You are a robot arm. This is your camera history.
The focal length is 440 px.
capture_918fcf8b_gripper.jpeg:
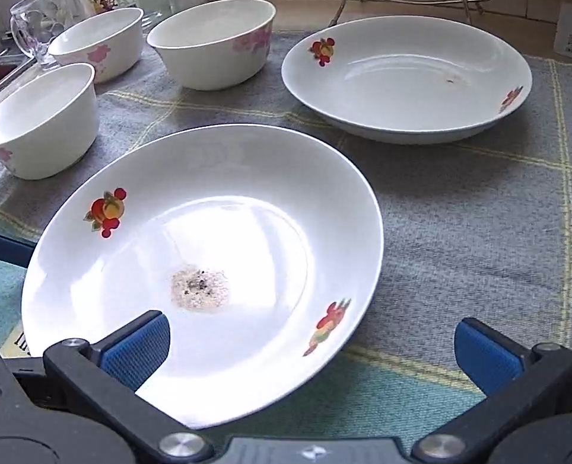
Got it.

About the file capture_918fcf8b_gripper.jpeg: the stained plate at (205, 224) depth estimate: 24.5 centimeters
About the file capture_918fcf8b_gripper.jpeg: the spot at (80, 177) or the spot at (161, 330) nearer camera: the spot at (161, 330)
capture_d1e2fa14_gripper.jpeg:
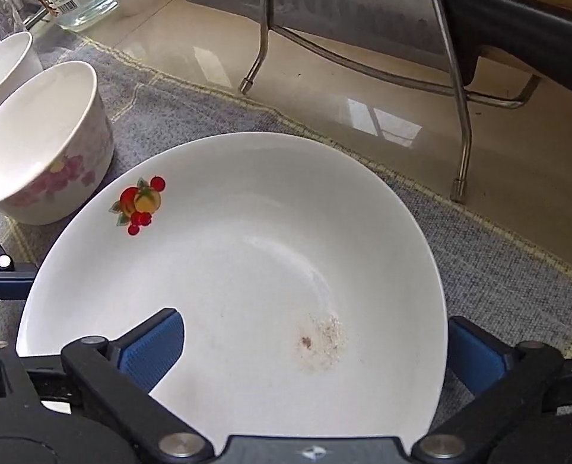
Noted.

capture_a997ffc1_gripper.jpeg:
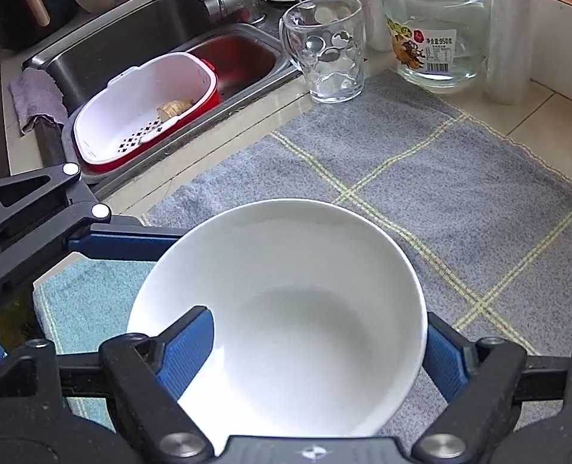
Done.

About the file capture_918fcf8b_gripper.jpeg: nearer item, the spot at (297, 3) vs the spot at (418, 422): the spot at (418, 422)
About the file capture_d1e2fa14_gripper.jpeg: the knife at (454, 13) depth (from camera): 14.0 centimeters
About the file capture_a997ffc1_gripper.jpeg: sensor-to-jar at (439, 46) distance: 38.7 centimeters
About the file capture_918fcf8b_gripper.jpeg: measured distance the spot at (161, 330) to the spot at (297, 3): 49.0 centimeters
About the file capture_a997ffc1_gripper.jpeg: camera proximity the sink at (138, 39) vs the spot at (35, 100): the spot at (35, 100)
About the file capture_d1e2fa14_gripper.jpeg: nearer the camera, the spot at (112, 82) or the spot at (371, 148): the spot at (371, 148)
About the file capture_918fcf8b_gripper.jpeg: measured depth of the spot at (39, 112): 33.5 centimeters
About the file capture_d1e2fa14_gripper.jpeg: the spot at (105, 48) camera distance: 35.0 centimeters
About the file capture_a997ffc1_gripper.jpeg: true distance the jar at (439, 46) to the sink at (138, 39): 76.1 centimeters
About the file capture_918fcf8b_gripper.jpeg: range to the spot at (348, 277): 19.0 centimeters
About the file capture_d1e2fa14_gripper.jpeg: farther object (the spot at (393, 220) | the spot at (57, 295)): the spot at (57, 295)
